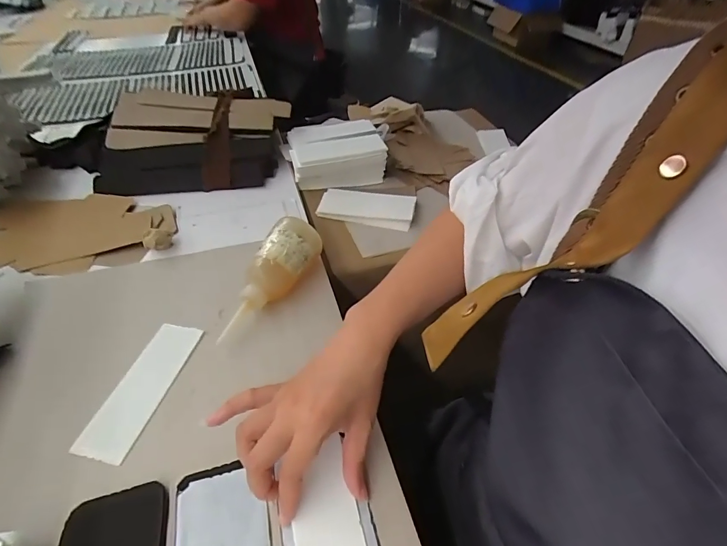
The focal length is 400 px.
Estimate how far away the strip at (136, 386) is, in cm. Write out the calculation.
Edges: (190, 327), (92, 459)
True span: about 16.5 cm
Span in pixels = sqrt((190 - 92)^2 + (459 - 327)^2) = 164 px
Depth = focal length * true span / span in pixels = 400 * 16.5 / 164 = 40.2 cm
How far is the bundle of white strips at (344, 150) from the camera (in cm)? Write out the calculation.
Edges: (289, 154), (387, 154)
True span: about 17.9 cm
Span in pixels = 387 - 289 = 98 px
Depth = focal length * true span / span in pixels = 400 * 17.9 / 98 = 73.1 cm
